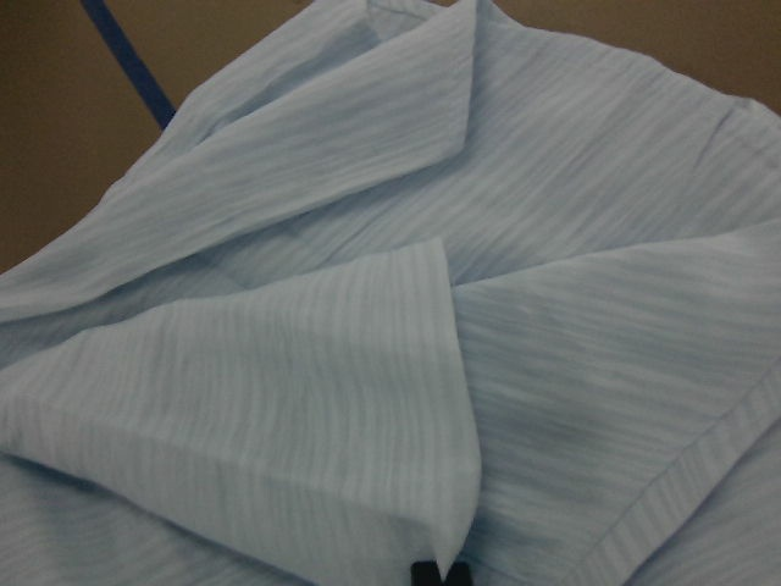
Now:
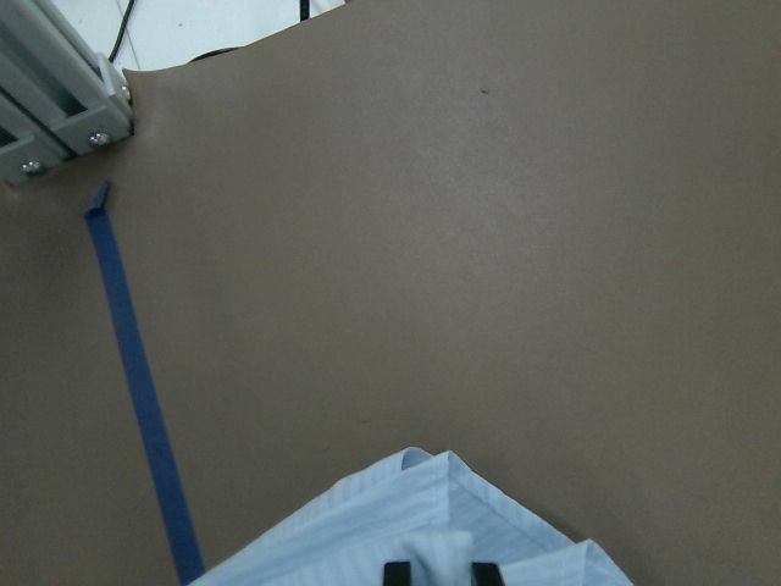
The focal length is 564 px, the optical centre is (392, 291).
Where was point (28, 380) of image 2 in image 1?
[25, 65]
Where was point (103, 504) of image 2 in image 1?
[105, 125]
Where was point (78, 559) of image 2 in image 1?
[95, 167]
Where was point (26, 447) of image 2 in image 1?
[35, 110]
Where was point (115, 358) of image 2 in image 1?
[89, 27]
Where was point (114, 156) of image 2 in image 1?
out of view
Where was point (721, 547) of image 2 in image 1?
out of view
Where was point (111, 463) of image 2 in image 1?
[104, 96]
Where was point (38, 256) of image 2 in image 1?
out of view
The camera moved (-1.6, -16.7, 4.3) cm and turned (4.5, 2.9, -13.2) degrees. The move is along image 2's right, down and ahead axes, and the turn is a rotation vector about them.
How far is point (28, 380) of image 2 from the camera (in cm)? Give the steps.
Same point in image 1: (25, 65)
Lens distortion: small
Without the rotation = (25, 65) rotated by (-4.5, -2.9, 13.2) degrees = (54, 28)
Parallax in y = 28 - 380 = -352 px
Pixels from centre = 28 - 291 = -263 px
Depth = (focal length · move down - pixels from centre · move ahead) / parallax = (564 · (-16.7) - (-263) · 4.3) / (-352) = (-9418.8 - (-1130.9)) / (-352) = -8287.9 / (-352) = 23.5 cm
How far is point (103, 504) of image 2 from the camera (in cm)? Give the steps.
Same point in image 1: (105, 125)
Lens distortion: small
Without the rotation = (105, 125) rotated by (-4.5, -2.9, 13.2) degrees = (117, 104)
Parallax in y = 104 - 504 = -400 px
Pixels from centre = 104 - 291 = -187 px
Depth = (focal length · move down - pixels from centre · move ahead) / parallax = (564 · (-16.7) - (-187) · 4.3) / (-400) = (-9418.8 - (-804.1)) / (-400) = -8614.7 / (-400) = 21.5 cm
